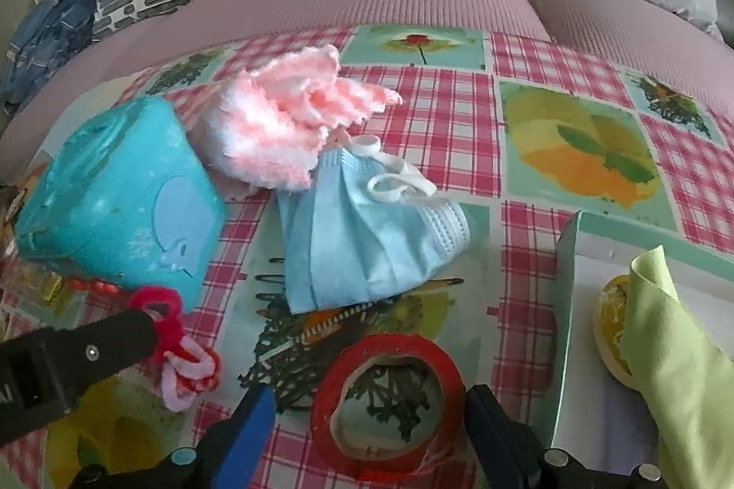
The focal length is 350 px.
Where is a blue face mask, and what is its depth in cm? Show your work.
Pixel: (361, 238)
Opposite edges: (282, 234), (458, 203)
Apparent size = √((458 - 282)² + (234 - 203)²) = 179 px
Real size ≈ 7.7 cm
Depth = focal length · real size / apparent size = 350 · 7.7 / 179 = 15.1 cm
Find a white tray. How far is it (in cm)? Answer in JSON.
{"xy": [566, 322], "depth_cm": 10.6}
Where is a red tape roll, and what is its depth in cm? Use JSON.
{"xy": [324, 420], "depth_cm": 11.8}
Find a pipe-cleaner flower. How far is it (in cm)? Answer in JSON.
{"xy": [181, 356], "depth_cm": 12.8}
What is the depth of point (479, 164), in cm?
17.2
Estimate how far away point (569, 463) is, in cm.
6.8
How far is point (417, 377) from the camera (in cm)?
13.4
